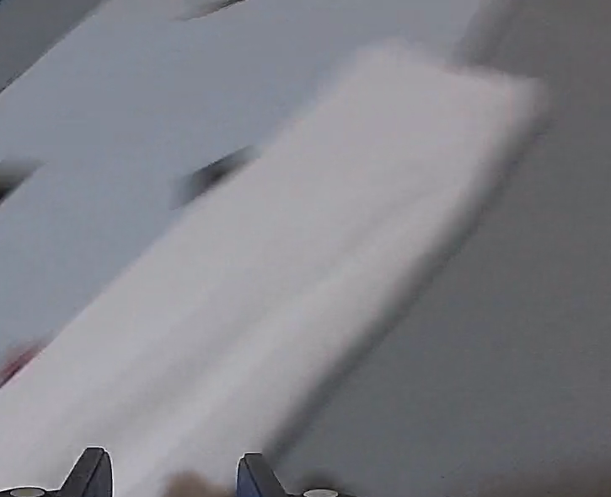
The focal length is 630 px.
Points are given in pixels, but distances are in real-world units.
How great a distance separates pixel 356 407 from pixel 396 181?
0.106 metres

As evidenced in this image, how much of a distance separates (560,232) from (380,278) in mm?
76

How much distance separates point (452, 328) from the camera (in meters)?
0.219

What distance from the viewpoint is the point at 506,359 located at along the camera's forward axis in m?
0.207

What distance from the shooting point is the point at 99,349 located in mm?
245

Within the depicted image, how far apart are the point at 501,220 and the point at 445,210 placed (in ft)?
0.077

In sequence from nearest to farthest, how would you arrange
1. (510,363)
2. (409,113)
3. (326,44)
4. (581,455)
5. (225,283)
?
(581,455)
(510,363)
(225,283)
(409,113)
(326,44)

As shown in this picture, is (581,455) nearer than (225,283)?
Yes

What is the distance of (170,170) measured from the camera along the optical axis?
311mm

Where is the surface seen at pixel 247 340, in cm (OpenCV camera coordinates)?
(-2.2, 3.4, 23.4)

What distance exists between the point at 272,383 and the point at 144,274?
84 millimetres

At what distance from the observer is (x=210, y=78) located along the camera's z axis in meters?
0.361

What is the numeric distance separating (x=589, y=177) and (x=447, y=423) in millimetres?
128

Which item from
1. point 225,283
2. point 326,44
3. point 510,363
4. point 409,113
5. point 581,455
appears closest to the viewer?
point 581,455

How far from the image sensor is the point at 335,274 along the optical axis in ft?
0.804

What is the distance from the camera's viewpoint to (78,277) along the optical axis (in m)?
0.276

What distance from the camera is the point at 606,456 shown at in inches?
6.95

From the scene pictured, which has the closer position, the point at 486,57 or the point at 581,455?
the point at 581,455

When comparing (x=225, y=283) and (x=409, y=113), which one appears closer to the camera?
(x=225, y=283)

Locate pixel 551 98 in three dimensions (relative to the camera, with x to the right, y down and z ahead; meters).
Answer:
(0.122, -0.074, 0.288)

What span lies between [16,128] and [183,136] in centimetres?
13.8

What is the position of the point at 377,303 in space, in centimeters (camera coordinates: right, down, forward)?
(2.7, 2.0, 23.3)

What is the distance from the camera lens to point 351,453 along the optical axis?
0.196m
